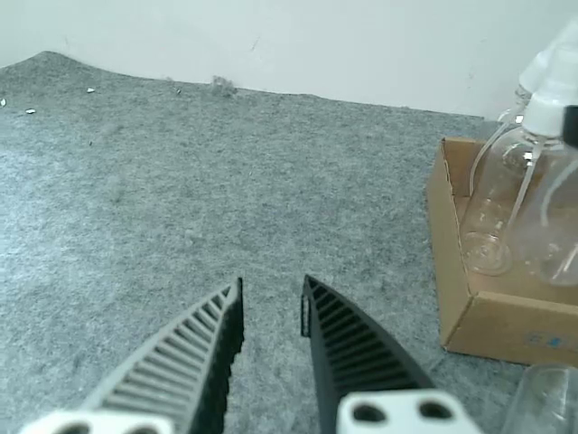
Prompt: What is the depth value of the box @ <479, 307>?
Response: The camera is 20.6 cm from the box @ <479, 307>.

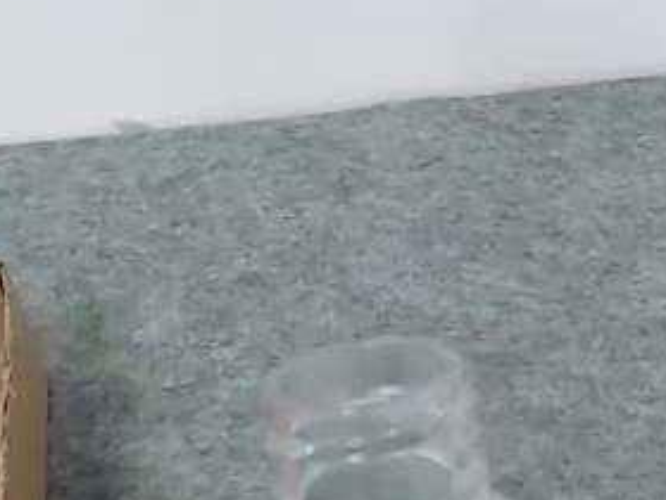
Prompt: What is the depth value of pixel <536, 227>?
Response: The camera is 42.2 cm from pixel <536, 227>.

